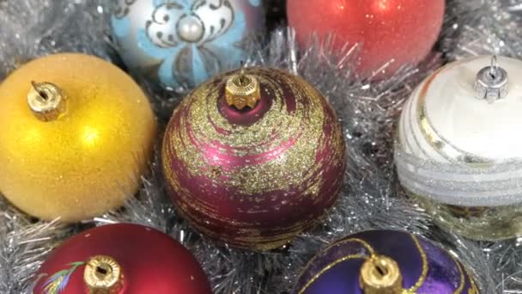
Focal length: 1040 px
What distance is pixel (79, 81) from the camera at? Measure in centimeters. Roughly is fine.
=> roughly 49 cm
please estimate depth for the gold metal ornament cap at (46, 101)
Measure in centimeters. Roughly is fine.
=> roughly 46 cm
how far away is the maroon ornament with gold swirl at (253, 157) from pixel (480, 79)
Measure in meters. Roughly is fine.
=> roughly 0.10 m
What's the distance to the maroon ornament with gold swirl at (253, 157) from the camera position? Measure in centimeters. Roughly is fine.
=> roughly 44 cm
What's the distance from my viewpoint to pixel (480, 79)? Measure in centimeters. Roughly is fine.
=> roughly 45 cm
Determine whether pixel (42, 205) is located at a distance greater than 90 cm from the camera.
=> no
